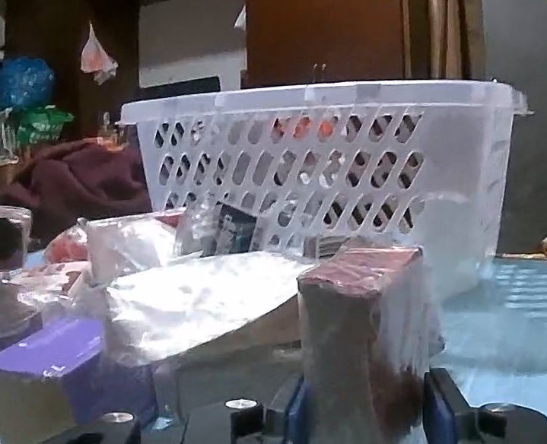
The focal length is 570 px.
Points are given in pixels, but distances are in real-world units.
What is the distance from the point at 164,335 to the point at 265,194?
0.677 feet

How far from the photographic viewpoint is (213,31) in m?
3.31

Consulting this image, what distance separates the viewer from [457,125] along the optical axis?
0.29m

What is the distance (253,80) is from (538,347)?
8.595 feet

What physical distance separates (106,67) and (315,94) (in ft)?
10.85

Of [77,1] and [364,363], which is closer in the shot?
[364,363]

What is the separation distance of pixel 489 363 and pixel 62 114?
11.008ft

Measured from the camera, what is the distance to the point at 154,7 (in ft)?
11.46

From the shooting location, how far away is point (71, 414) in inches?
6.33

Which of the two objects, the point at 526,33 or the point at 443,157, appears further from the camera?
the point at 526,33

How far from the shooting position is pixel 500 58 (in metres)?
2.48

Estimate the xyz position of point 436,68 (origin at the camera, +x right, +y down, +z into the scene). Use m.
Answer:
(0.775, -0.762, 2.624)

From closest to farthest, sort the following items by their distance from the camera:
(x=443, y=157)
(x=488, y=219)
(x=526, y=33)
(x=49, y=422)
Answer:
1. (x=49, y=422)
2. (x=443, y=157)
3. (x=488, y=219)
4. (x=526, y=33)

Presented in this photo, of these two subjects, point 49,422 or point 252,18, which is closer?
point 49,422

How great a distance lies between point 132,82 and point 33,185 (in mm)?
2520

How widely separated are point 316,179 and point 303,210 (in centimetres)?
2.3

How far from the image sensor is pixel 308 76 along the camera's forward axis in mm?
2604

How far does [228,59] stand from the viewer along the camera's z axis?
3.30 m

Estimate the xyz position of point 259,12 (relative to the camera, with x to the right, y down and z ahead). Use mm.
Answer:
(-96, -1025, 2663)

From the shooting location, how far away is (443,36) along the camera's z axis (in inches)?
103.12

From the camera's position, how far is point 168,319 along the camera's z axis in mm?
172

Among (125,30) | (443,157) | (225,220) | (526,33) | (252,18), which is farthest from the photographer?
(125,30)

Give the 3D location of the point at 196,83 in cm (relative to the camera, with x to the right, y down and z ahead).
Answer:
(-45.7, -79.5, 319.8)
